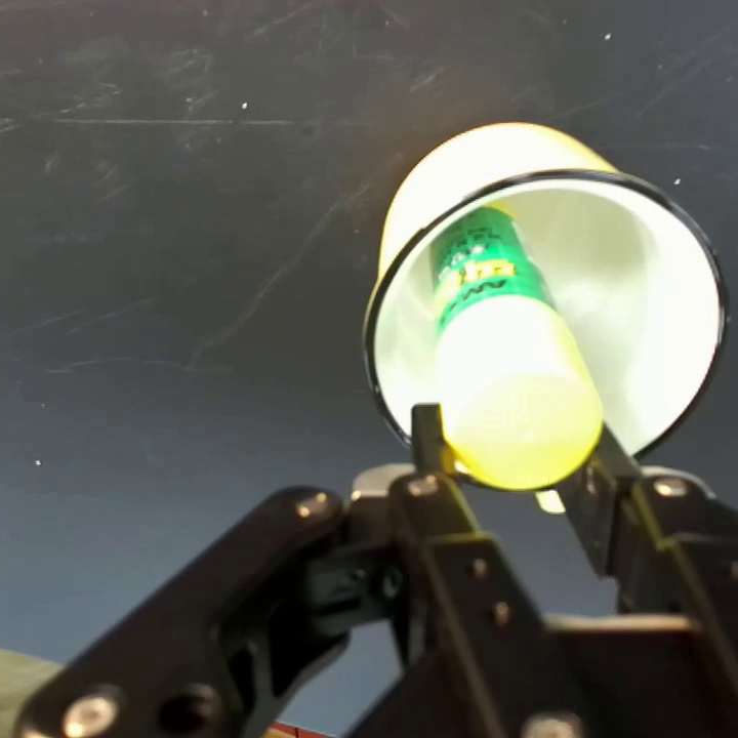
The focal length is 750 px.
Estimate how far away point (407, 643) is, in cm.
11.3
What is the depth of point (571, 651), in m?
0.091
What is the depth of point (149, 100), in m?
0.256
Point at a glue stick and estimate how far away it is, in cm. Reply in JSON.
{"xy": [517, 393], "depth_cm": 14.6}
